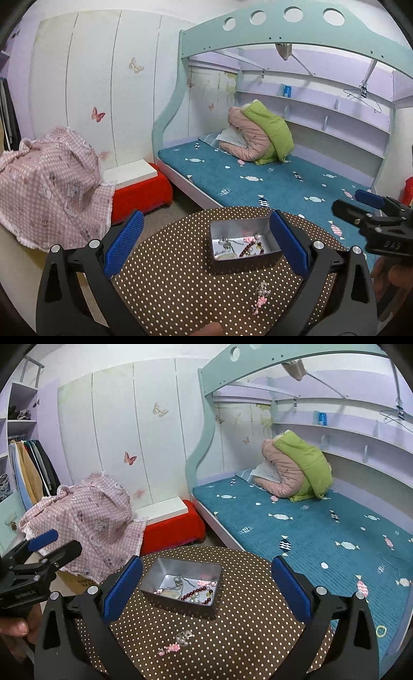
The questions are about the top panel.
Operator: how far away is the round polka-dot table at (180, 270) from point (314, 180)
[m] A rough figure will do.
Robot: about 1.31 m
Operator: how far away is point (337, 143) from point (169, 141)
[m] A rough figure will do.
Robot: about 1.73 m
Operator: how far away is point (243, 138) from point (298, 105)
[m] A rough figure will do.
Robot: about 0.73 m
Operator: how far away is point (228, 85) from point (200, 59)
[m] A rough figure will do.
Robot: about 0.55 m
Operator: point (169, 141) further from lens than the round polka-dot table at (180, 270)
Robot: yep
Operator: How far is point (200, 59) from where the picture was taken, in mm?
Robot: about 1350 mm
